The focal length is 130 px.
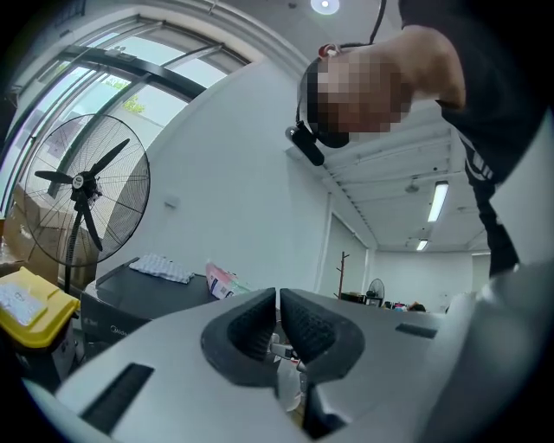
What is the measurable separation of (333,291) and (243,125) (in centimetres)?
340.3

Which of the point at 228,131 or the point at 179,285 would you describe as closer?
the point at 179,285

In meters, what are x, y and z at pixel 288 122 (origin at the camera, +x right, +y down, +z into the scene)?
(0.193, -1.571, 1.753)

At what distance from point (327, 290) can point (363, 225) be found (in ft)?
7.360

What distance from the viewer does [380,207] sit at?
8.485 feet

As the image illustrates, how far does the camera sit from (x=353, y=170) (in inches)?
75.98

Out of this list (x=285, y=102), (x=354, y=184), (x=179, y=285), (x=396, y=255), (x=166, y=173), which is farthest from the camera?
(x=396, y=255)

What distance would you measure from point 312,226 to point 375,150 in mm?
1442

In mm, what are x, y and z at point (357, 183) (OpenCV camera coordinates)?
(1547, -732, 2195)

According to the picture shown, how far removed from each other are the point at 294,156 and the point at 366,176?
53.03 inches

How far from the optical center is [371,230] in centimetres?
390.9

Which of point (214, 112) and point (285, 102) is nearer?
point (214, 112)

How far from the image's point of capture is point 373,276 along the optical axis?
4.571 meters

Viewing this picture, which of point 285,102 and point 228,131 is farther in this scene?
point 285,102

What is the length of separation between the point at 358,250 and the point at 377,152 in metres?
3.189

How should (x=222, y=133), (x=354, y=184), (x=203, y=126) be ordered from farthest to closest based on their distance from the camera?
(x=354, y=184) → (x=222, y=133) → (x=203, y=126)

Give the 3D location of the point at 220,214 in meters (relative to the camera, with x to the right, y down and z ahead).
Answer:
(-0.489, -0.071, 1.086)

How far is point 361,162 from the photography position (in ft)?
5.619

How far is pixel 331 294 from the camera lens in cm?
251.5

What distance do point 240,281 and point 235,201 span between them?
85.4 cm

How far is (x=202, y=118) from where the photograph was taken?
97.4cm

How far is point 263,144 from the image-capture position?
1425mm

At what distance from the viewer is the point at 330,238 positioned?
2484 millimetres
